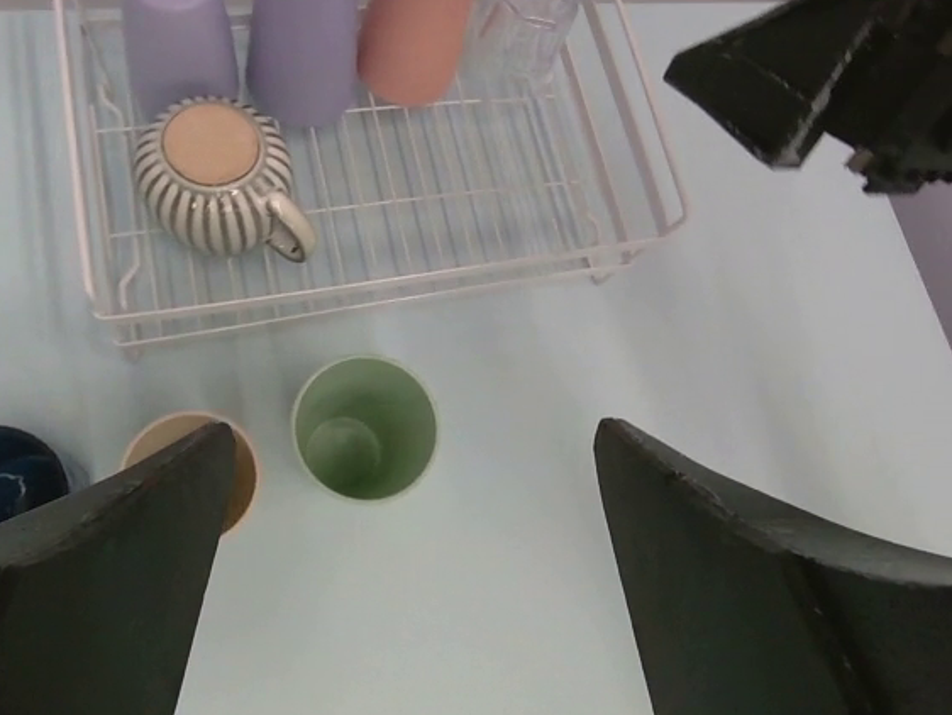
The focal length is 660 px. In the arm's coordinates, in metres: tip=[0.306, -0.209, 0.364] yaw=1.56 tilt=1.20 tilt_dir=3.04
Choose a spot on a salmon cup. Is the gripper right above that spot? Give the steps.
Salmon cup: pixel (419, 24)
Going straight down, the gripper lands at: (310, 530)
Error right in the image ≈ 0.054 m
Error up in the image ≈ 0.341 m
Image right, in the arm's axes = (cos(yaw), sin(yaw)) = (cos(1.56), sin(1.56)) = (0.011, 1.000)
Image up, in the arm's axes = (-sin(yaw), cos(yaw)) = (-1.000, 0.011)
Move = error right × image right + error up × image up = 0.054 × (0.011, 1.000) + 0.341 × (-1.000, 0.011) = (-0.340, 0.058) m
New position = tip + move = (0.306, -0.209) + (-0.340, 0.058) = (-0.034, -0.151) m
Distance to move = √((-0.340)² + 0.058²) = 0.345 m
Lined up (within 0.02 m)? 0.345 ≥ 0.02, so no
